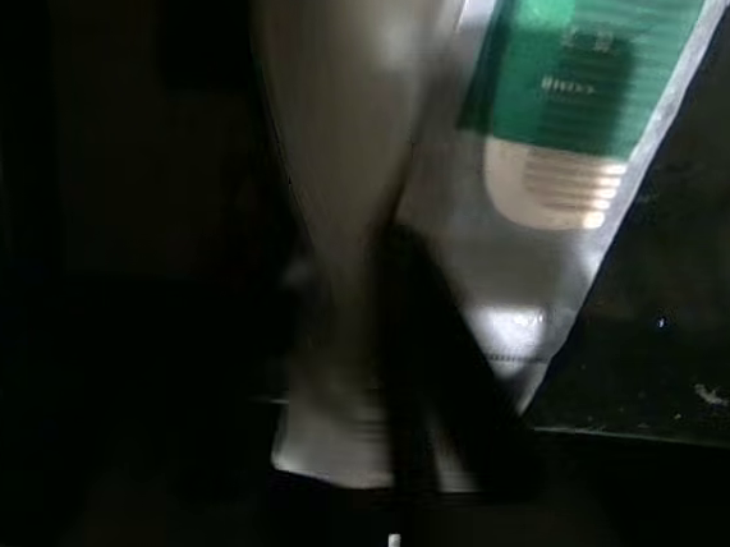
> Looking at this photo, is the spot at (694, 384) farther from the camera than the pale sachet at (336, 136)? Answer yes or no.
Yes
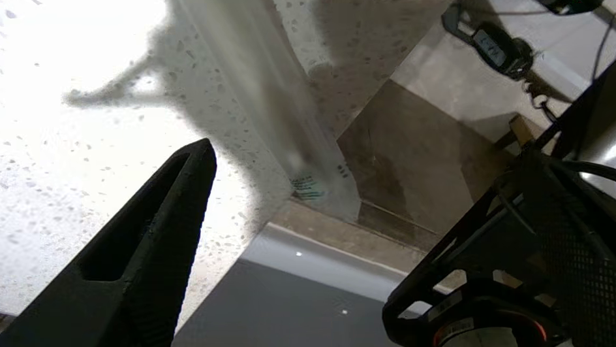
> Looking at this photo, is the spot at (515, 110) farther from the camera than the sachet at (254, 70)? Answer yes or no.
Yes
